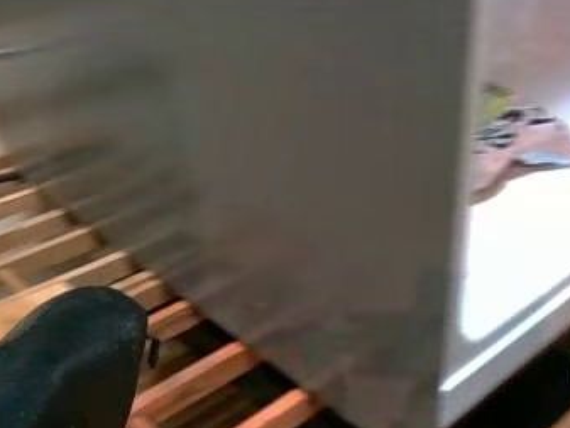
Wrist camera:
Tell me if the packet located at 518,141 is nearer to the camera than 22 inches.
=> yes
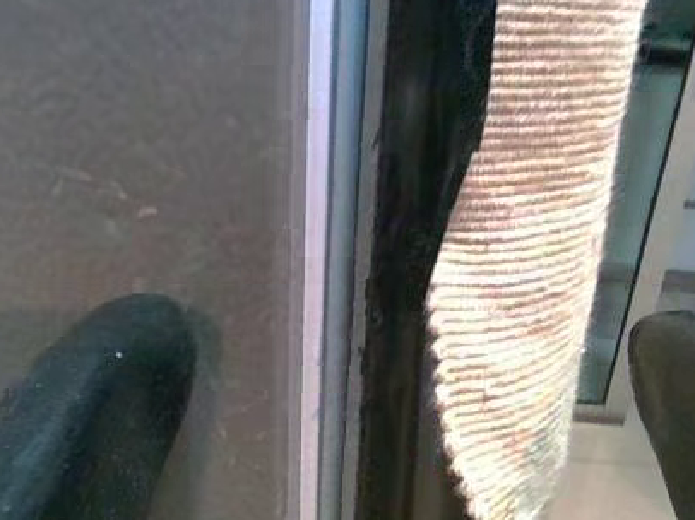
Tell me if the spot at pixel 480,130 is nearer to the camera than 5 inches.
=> yes
